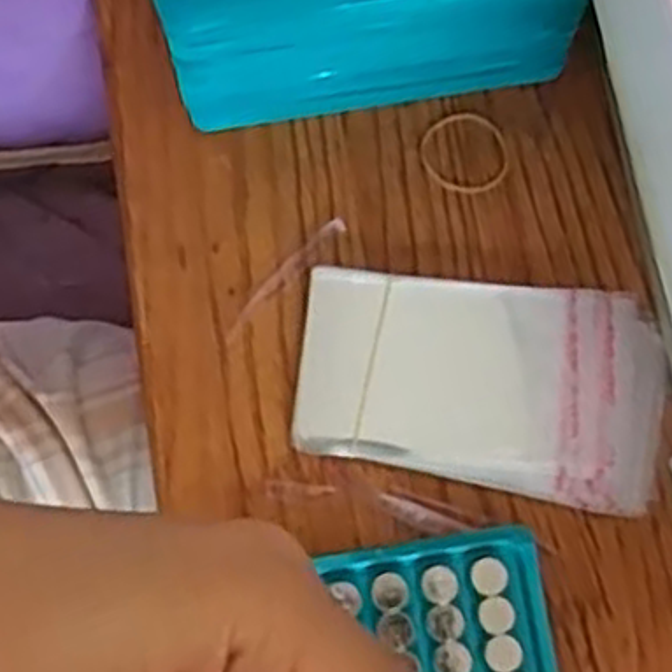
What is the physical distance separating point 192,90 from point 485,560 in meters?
0.177

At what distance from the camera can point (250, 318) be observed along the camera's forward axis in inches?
15.31

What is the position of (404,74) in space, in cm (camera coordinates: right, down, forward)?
(2.3, -8.8, 37.7)

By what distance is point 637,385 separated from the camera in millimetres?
375

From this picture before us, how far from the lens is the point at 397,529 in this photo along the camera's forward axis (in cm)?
36.7

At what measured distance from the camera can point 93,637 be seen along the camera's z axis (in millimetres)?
178

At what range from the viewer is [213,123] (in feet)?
1.285

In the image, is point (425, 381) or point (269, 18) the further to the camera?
point (425, 381)

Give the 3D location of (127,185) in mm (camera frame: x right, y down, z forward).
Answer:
(-75, -54, 402)

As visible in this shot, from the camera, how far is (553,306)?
37.9cm

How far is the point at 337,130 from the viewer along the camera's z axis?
40.1 centimetres

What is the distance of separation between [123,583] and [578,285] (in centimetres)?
24.0

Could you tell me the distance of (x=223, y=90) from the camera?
0.369 metres

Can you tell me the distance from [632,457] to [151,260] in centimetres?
17.6

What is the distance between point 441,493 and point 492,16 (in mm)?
153

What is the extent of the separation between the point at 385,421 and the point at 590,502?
0.071 metres

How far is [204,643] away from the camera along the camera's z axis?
0.586 feet

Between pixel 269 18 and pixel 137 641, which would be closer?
pixel 137 641

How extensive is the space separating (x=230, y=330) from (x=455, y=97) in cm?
11.5

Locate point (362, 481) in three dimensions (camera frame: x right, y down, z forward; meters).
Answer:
(0.009, 0.047, 0.371)

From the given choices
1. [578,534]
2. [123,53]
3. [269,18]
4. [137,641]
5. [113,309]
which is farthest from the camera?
[113,309]

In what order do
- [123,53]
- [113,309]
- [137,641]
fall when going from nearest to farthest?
[137,641], [123,53], [113,309]

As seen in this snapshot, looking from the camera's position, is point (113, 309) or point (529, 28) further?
point (113, 309)
